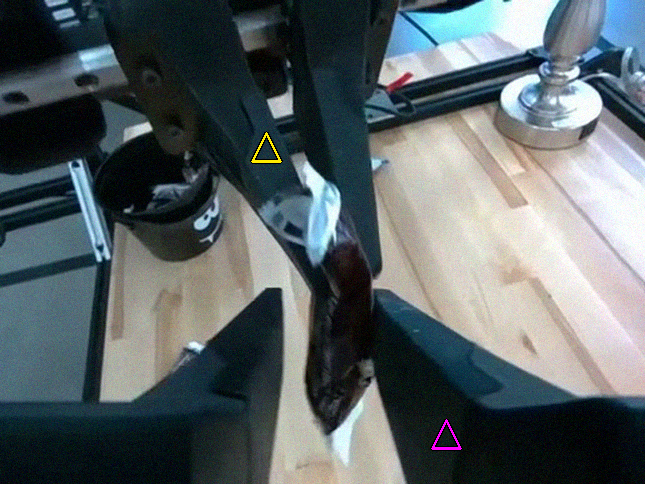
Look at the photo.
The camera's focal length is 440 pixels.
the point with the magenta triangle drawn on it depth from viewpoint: 6.5 centimeters.
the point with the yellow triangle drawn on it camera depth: 10.5 centimeters.
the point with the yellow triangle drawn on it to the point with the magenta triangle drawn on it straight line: 7.2 centimeters.
